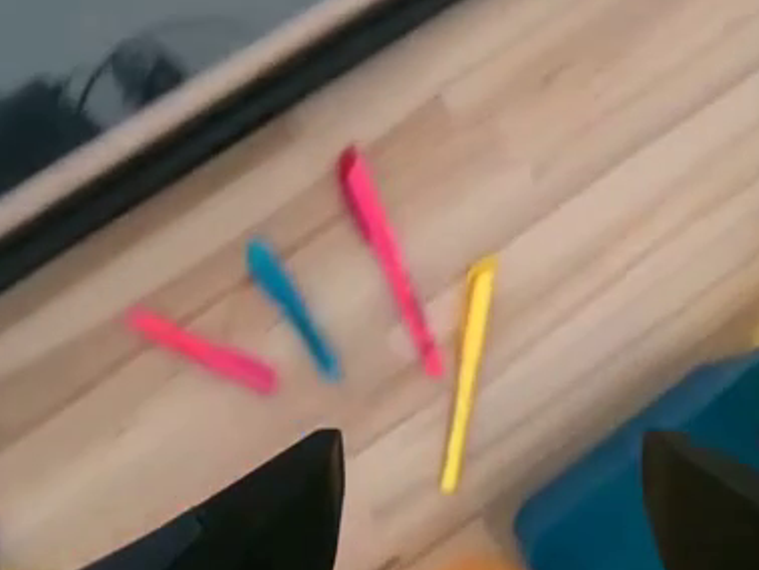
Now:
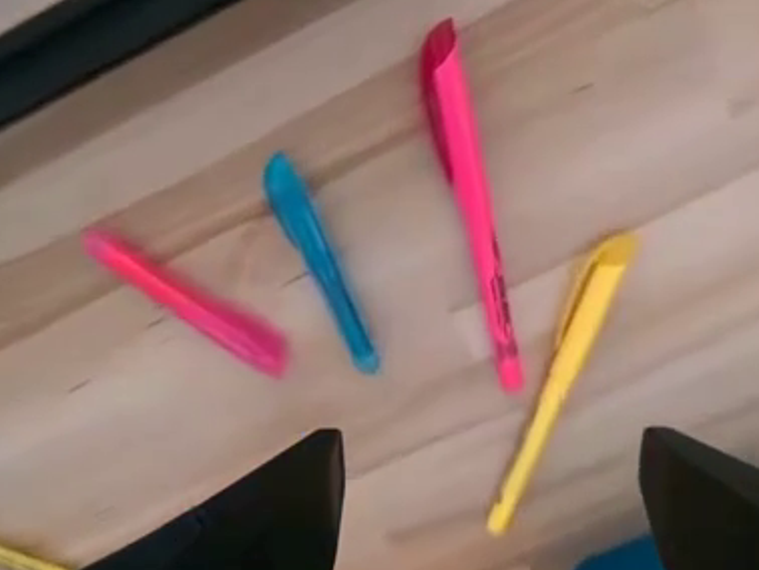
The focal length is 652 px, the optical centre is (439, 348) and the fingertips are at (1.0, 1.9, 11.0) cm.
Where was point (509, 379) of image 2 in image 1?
[433, 369]
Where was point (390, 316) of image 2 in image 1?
[345, 338]
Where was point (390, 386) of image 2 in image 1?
[351, 389]
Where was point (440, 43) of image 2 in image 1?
[349, 158]
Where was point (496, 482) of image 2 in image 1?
[442, 450]
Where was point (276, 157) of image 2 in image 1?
[253, 243]
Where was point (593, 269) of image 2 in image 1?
[474, 282]
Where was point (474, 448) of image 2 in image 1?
[421, 427]
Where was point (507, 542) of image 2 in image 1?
[460, 501]
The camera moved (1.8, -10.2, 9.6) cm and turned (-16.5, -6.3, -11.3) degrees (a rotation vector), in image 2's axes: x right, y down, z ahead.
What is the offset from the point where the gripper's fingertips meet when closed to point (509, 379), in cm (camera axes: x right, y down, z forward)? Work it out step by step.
In image 1: (433, 369)
Lens distortion: small
Without the rotation = (433, 369) rotated by (16.5, 6.3, 11.3) degrees = (521, 184)
Parallax in y = 184 - 379 = -195 px
Pixels from centre = 184 - 348 = -164 px
Depth = (focal length × move down - pixels from centre × move ahead) / parallax = (652 × (-10.2) - (-164) × 9.6) / (-195) = (-6650.4 - (-1574.4)) / (-195) = -5076 / (-195) = 26.0 cm
Right of the camera = (x - centre x) × depth / focal length = (509 - 439) × 26.0 / 652 = 2.8 cm
Down from the camera = (y - centre y) × depth / focal length = (379 - 348) × 26.0 / 652 = 1.2 cm
From the fingertips = (right, down, depth) - fingertips = (2.8, 1.2, 26.0) - (1.0, 1.9, 11.0) = (1.8, -0.7, 15.0) cm
Between the fingers? no
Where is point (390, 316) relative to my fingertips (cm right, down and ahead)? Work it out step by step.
In image 1: (345, 338)
Lens distortion: small
Without the rotation = (345, 338) rotated by (16.5, 6.3, 11.3) degrees = (437, 134)
Parallax in y = 134 - 316 = -182 px
Pixels from centre = 134 - 348 = -214 px
Depth = (focal length × move down - pixels from centre × move ahead) / parallax = (652 × (-10.2) - (-214) × 9.6) / (-182) = (-6650.4 - (-2054.4)) / (-182) = -4596 / (-182) = 25.3 cm
Right of the camera = (x - centre x) × depth / focal length = (390 - 439) × 25.3 / 652 = -1.9 cm
Down from the camera = (y - centre y) × depth / focal length = (316 - 348) × 25.3 / 652 = -1.2 cm
From the fingertips = (right, down, depth) - fingertips = (-1.9, -1.2, 25.3) - (1.0, 1.9, 11.0) = (-2.9, -3.1, 14.3) cm
Between the fingers? no
